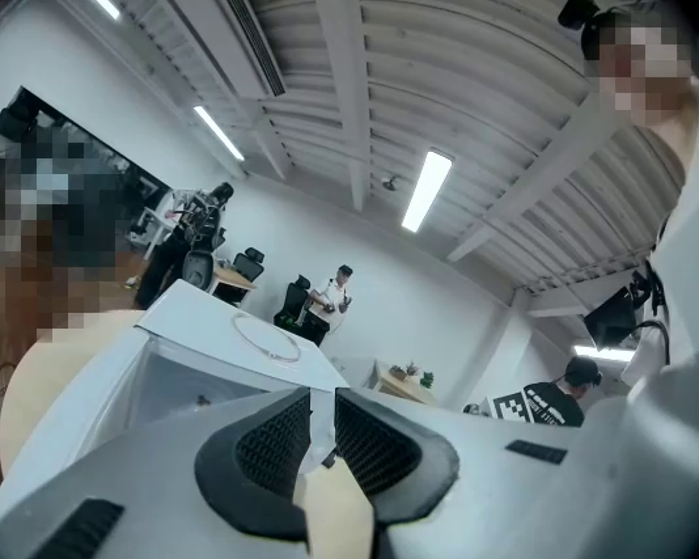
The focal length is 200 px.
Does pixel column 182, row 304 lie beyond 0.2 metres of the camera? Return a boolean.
true
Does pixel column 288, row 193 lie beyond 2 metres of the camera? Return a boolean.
true
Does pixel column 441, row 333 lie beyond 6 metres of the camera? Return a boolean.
false
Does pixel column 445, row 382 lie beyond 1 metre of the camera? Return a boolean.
true
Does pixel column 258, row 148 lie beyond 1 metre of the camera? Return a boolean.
true
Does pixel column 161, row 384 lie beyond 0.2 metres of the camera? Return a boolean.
true
